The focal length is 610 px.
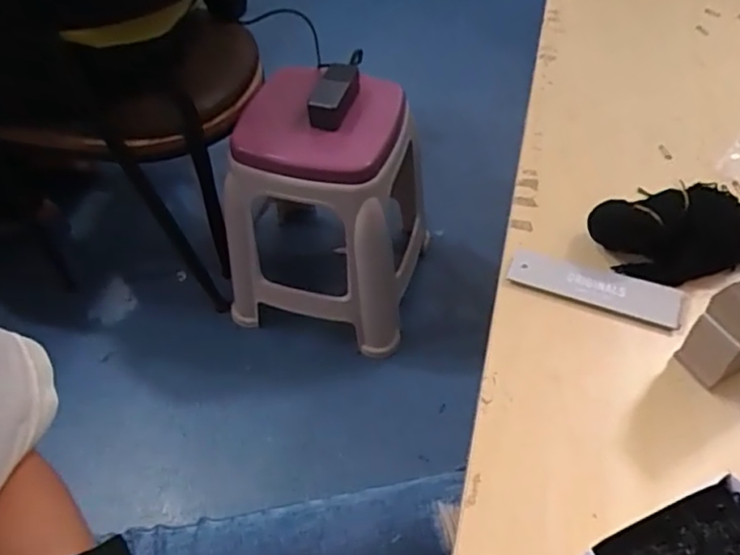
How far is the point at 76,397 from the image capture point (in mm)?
1284

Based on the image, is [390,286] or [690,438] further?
[390,286]

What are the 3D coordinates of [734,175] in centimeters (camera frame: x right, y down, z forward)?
(32.6, -9.1, 54.9)

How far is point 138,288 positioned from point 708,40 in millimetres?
1298

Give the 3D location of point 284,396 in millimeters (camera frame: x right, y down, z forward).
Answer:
(-180, 252, 1297)

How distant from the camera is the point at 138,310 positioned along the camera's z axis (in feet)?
4.87

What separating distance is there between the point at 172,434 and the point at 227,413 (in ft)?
0.39

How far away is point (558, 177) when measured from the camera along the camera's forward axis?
0.56 metres

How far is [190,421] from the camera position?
127.4cm

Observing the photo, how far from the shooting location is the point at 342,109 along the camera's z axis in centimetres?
108.1

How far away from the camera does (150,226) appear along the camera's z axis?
5.507 feet

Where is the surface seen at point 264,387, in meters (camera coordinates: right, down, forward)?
(-0.226, 0.234, 1.312)

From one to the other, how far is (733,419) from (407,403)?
881 mm

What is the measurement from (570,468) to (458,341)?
3.165ft

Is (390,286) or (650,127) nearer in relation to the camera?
(650,127)

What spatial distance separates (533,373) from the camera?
434mm

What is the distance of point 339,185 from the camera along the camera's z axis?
41.46 inches

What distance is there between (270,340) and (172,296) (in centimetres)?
30.1

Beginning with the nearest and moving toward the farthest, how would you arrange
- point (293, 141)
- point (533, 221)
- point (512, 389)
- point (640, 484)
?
point (640, 484)
point (512, 389)
point (533, 221)
point (293, 141)

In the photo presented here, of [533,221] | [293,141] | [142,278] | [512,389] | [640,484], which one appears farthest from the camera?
[142,278]

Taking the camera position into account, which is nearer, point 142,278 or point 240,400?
point 240,400

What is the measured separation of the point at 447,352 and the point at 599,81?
2.593 ft

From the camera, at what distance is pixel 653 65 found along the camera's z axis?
65.6 cm
